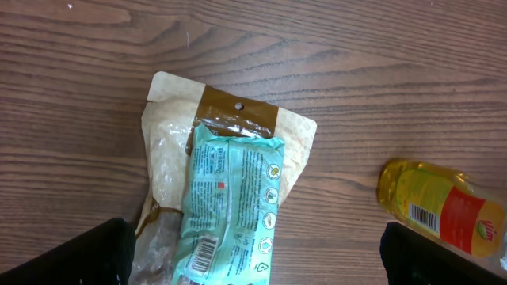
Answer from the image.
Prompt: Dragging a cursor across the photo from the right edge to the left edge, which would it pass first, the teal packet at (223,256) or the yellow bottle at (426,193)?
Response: the yellow bottle

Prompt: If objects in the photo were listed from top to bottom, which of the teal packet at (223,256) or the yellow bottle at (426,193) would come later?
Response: the teal packet

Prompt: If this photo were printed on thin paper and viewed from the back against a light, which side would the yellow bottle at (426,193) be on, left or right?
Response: left

